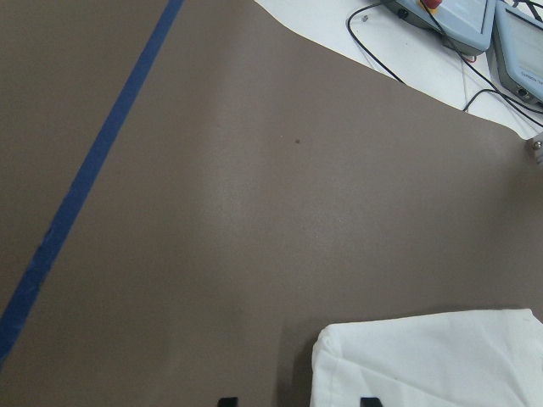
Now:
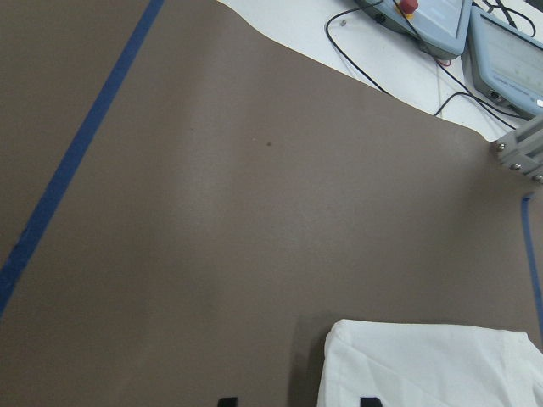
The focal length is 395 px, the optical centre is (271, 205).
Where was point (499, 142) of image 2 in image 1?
[535, 140]
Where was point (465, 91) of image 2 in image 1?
[491, 87]
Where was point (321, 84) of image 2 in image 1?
[349, 79]
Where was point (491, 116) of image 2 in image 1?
[519, 114]
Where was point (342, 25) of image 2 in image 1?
[364, 20]
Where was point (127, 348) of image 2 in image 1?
[156, 357]
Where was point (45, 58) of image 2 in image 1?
[68, 52]
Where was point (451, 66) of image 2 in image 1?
[476, 62]
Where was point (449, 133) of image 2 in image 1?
[482, 130]
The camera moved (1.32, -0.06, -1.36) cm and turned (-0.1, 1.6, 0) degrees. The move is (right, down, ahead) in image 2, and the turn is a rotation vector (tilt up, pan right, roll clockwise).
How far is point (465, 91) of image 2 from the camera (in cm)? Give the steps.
In image 1: (491, 87)
Lens distortion: small
With the camera's turn undone = (491, 87) rotated by (0.1, -1.6, 0) degrees = (477, 88)
Shift in x = 477 - 465 = 12 px
Pixels from centre = 477 - 271 = 206 px
Depth = (focal length * move right - pixels from centre * move ahead) / shift = (395 * 1.32 - 206 * (-1.36)) / 12 = (521.4 - (-280.16)) / 12 = 801.56 / 12 = 66.8 cm
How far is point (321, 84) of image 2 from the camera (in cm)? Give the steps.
In image 1: (349, 79)
Lens distortion: small
With the camera's turn undone = (349, 79) rotated by (0.1, -1.6, 0) degrees = (338, 79)
Shift in x = 338 - 321 = 17 px
Pixels from centre = 338 - 271 = 67 px
Depth = (focal length * move right - pixels from centre * move ahead) / shift = (395 * 1.32 - 67 * (-1.36)) / 17 = (521.4 - (-91.12)) / 17 = 612.52 / 17 = 36.0 cm
